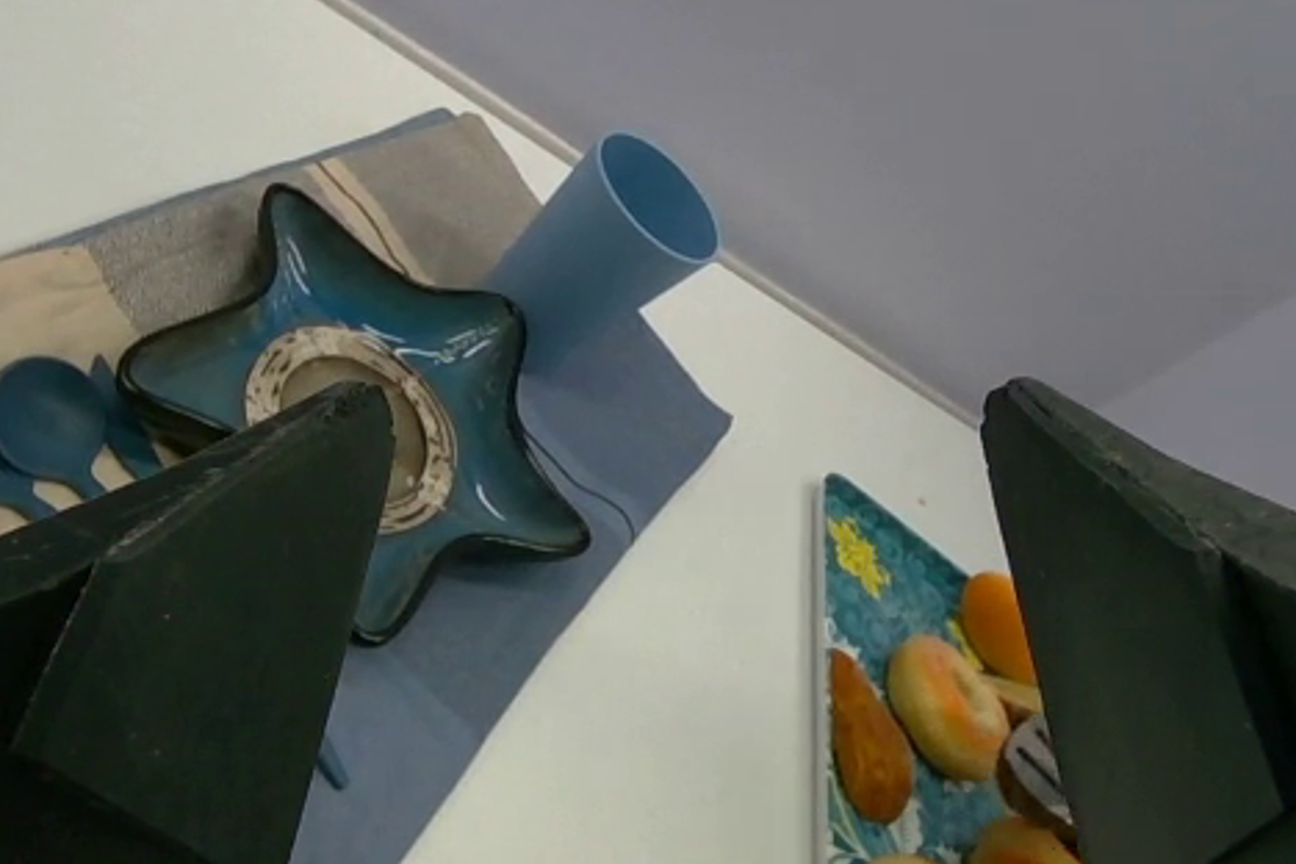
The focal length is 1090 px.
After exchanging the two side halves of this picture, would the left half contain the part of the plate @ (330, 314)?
No
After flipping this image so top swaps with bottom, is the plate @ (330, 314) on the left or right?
Left
